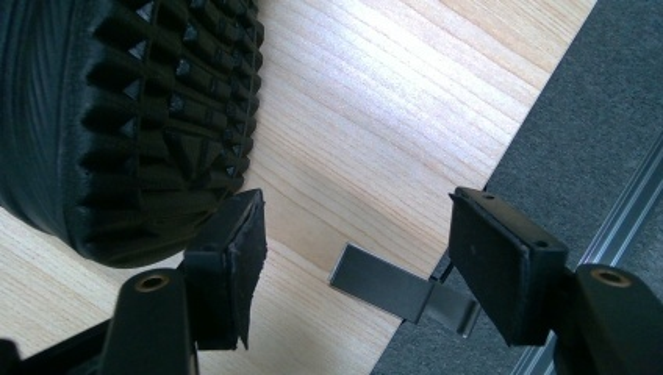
Operator: Could you tell me how far apart the small metal bracket @ (408, 296) and the grey metal strip @ (638, 199) really are (inches)? No need to be exact. Just the number.
Robot: 38
Operator: Looking at this photo, what's the depth of the grey metal strip @ (638, 199) (inches)? No need to be exact. Just the number.
Robot: 32
